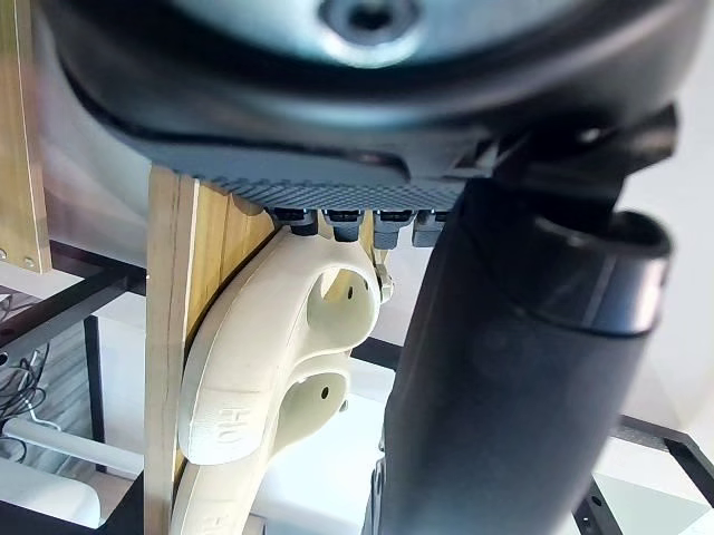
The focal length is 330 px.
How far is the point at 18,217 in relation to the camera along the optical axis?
0.331 meters

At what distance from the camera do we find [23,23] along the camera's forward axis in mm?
259

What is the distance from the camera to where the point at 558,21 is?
0.035 m

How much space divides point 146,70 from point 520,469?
2.72 inches

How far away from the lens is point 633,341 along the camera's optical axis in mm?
44

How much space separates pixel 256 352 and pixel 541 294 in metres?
0.092

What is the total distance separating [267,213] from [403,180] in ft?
0.278

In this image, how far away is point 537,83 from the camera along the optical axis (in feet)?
0.131

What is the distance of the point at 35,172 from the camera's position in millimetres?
321

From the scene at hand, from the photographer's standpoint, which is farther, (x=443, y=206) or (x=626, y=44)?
(x=443, y=206)

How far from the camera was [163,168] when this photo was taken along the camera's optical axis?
7.1 centimetres

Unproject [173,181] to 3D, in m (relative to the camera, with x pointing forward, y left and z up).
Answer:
(0.078, 0.046, 0.024)

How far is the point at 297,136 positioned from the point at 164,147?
0.063ft

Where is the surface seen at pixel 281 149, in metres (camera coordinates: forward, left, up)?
(0.044, 0.012, 0.018)

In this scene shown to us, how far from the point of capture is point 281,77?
0.122ft

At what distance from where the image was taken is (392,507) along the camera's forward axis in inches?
2.45

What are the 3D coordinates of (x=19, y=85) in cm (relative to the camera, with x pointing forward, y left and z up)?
(28.3, 30.9, 17.7)

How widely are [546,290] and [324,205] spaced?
0.165ft

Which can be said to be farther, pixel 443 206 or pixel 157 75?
pixel 443 206

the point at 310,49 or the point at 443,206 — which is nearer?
the point at 310,49

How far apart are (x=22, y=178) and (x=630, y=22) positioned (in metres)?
0.470
